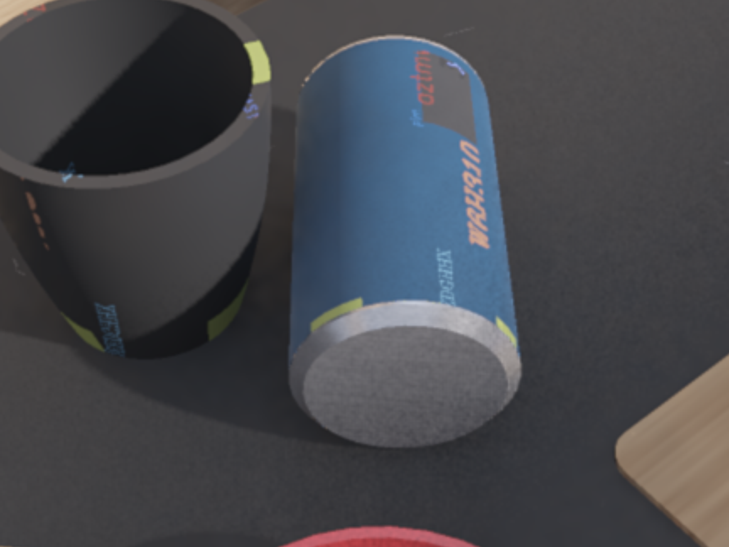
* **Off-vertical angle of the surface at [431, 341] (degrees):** 0°
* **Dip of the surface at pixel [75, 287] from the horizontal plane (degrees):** 81°
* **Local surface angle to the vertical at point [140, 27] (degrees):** 2°
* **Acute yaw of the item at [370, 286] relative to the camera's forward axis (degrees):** 1°
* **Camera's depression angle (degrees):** 48°
